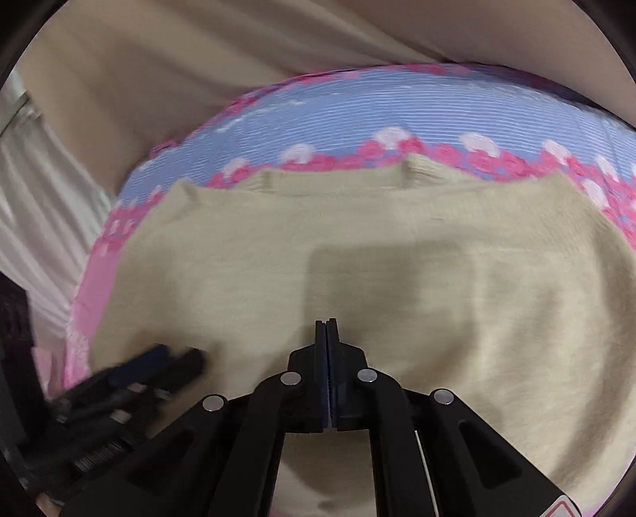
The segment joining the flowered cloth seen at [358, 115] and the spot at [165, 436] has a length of 0.327 meters.
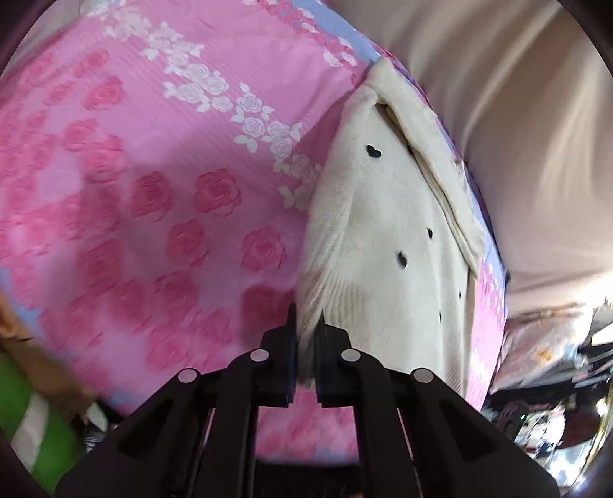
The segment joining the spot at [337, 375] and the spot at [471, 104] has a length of 0.665 meters.
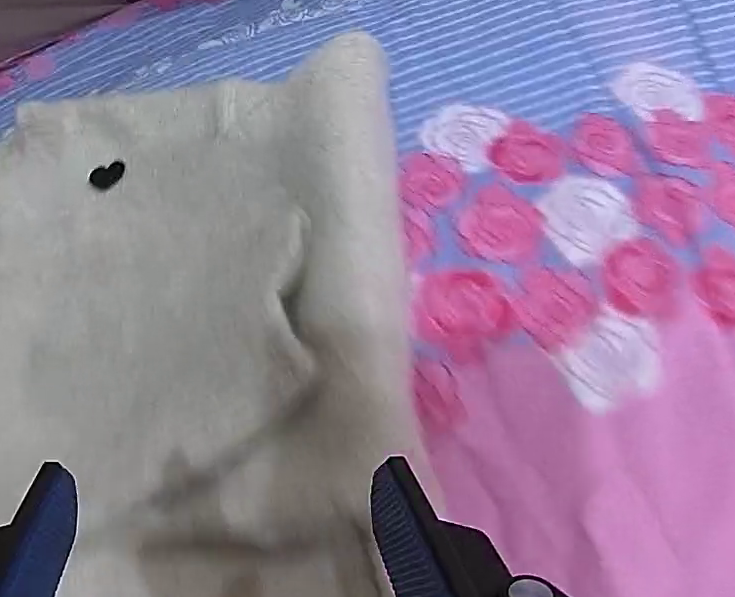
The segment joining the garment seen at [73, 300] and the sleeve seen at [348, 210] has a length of 0.116 meters.
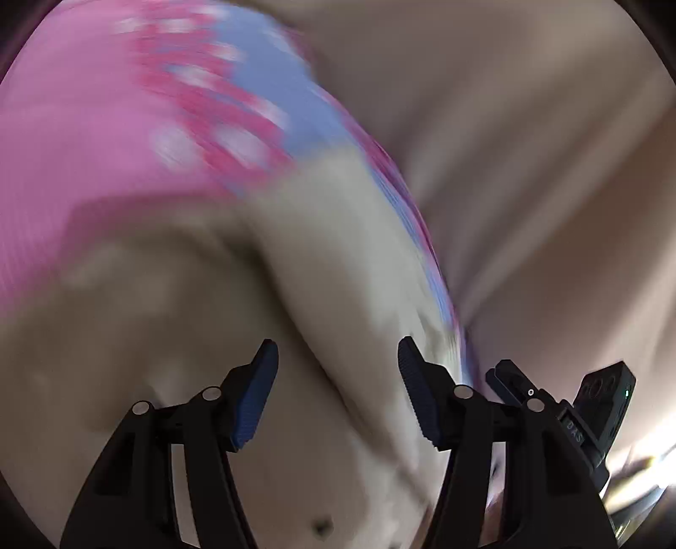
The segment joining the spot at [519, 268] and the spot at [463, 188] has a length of 0.141 meters.
